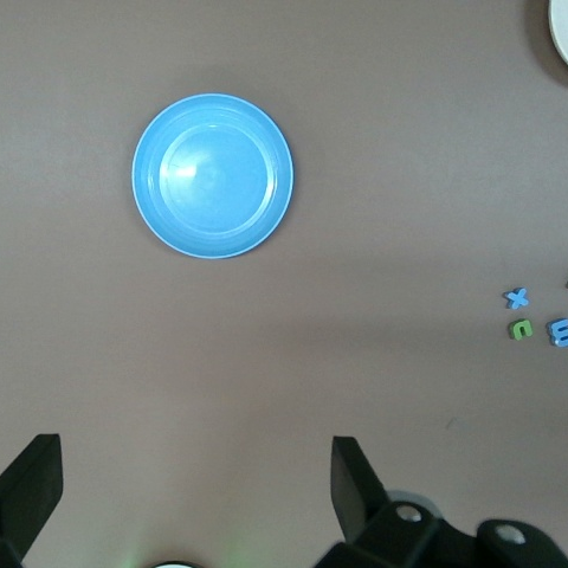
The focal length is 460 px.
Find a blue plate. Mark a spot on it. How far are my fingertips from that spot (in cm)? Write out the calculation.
Where the fingertips would meet: pixel (196, 462), depth ≈ 16.4 cm
Blue plate: pixel (213, 176), depth ≈ 58.4 cm
Ahead = object depth - fingertip depth = 58.4 - 16.4 = 42.0 cm
Right of the fingertips ≈ -0.4 cm
Down from the fingertips ≈ -20.5 cm
Total distance = sqrt(ahead^2 + right^2 + down^2) = sqrt(42.0^2 + (-0.4)^2 + (-20.5)^2) = 46.7 cm
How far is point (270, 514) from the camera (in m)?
0.679
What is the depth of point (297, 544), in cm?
68.8
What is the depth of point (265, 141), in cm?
56.6
